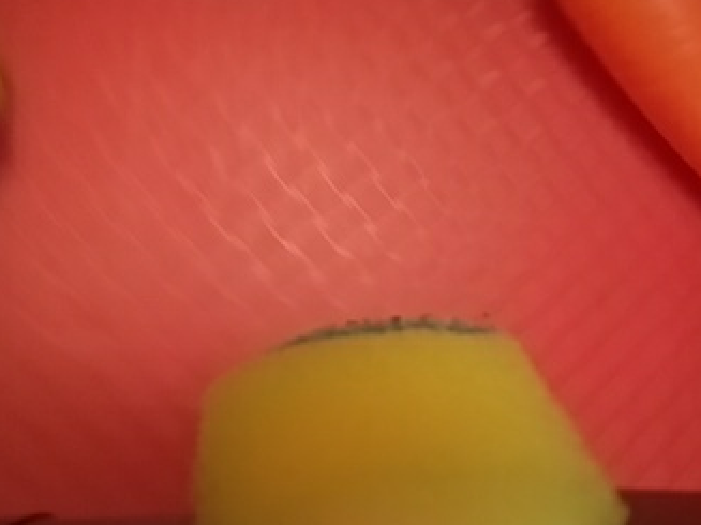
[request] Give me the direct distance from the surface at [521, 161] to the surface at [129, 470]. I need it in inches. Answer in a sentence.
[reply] As the crow flies, the surface at [521, 161] to the surface at [129, 470] is 5.3 in.
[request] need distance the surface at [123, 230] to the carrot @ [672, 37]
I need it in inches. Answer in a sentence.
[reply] The distance from the surface at [123, 230] to the carrot @ [672, 37] is 6.1 in.
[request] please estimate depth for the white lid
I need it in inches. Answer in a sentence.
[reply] I can't answer that: there isn't a white lid in the photo.
